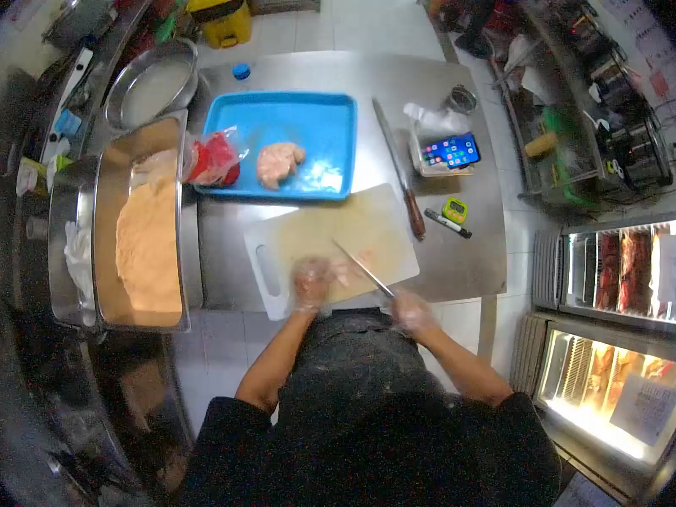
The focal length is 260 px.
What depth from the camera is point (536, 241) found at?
4.444 ft

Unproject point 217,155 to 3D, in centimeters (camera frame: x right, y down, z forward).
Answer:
(-24.8, -20.4, 47.3)

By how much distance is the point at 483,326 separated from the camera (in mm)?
1376

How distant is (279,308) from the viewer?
61.1 centimetres

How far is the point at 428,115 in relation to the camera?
545 millimetres

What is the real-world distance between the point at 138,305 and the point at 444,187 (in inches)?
36.00

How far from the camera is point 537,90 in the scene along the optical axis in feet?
3.837

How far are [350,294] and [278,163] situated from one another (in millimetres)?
355

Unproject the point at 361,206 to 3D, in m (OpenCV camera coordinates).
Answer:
(0.054, -0.111, 0.607)

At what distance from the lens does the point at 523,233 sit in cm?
144.7

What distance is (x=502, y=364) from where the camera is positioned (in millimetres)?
1403

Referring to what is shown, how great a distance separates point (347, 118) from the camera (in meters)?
0.607

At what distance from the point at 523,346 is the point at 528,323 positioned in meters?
0.153

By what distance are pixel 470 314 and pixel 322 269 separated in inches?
45.96

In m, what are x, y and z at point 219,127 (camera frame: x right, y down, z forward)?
(-0.309, -0.332, 0.574)

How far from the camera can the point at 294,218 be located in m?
0.609
